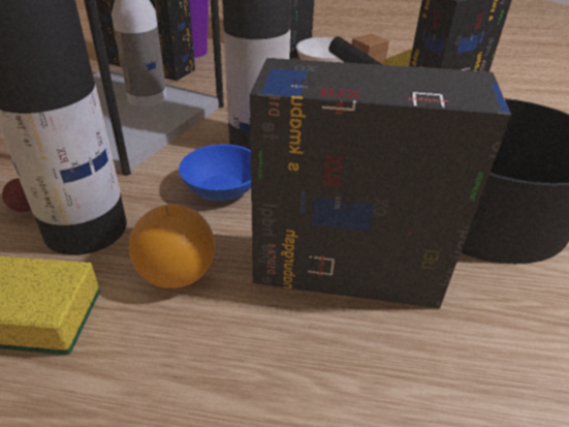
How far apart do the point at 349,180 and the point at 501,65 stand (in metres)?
0.654

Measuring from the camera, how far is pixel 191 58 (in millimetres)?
834

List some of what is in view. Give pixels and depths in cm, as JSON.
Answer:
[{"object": "box", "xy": [368, 175], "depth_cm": 36.8}, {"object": "bottle", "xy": [137, 40], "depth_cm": 65.4}, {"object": "bowl", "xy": [217, 172], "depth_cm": 59.5}, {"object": "sponge", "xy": [16, 304], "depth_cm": 37.9}]

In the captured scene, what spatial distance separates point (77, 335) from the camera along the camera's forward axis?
398mm

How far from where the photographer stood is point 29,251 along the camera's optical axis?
1.582 feet

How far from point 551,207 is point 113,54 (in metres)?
0.724

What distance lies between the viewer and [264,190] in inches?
15.36

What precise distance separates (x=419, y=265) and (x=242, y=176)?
10.04 inches

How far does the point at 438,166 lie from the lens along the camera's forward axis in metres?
0.356

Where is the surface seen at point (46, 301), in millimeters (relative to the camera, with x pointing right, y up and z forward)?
(-193, -71, 382)

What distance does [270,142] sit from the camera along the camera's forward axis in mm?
363

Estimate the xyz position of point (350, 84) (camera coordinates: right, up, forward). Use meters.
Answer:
(0.046, 0.091, 0.357)

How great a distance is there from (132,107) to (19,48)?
35.6 centimetres

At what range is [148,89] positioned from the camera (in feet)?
2.287

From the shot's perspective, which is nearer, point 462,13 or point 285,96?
point 285,96

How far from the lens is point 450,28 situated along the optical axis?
25.75 inches
